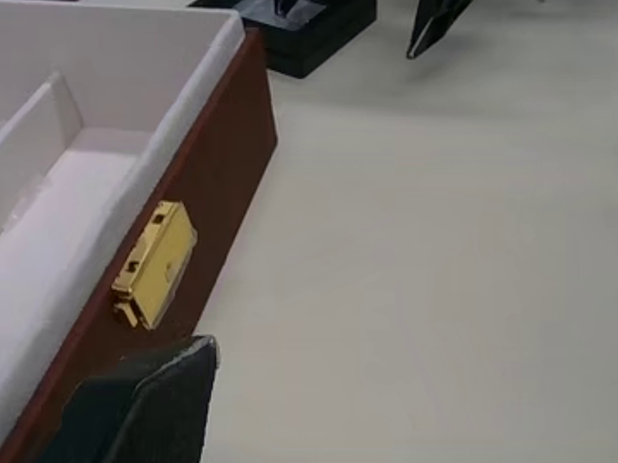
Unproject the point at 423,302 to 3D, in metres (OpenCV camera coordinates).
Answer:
(0.037, 0.023, 0.219)

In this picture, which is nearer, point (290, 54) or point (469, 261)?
point (469, 261)

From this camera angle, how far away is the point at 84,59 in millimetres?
281

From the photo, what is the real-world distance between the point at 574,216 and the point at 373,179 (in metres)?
0.078

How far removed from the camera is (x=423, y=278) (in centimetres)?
22.7

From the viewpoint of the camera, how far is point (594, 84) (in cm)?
29.7

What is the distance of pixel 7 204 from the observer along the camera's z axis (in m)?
0.264

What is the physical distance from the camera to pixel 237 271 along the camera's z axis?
0.241 metres

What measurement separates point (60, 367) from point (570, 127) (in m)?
0.217

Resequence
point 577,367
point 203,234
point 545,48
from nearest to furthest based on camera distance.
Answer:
point 577,367
point 203,234
point 545,48

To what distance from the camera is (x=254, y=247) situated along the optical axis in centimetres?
24.9

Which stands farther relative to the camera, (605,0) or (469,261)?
(605,0)

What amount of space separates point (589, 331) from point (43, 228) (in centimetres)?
19.6

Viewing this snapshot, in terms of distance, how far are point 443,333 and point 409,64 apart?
163 millimetres

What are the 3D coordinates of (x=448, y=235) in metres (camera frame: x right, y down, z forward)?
(0.050, 0.002, 0.240)

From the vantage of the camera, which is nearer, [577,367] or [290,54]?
[577,367]

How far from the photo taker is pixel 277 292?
231mm

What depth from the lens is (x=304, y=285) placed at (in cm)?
23.2

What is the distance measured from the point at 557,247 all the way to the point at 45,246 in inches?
7.13

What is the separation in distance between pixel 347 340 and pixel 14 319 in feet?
0.355

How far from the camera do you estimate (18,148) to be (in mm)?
269

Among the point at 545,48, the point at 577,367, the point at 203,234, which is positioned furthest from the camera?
the point at 545,48

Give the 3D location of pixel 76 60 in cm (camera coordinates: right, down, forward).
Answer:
(-8.9, -6.6, 28.2)
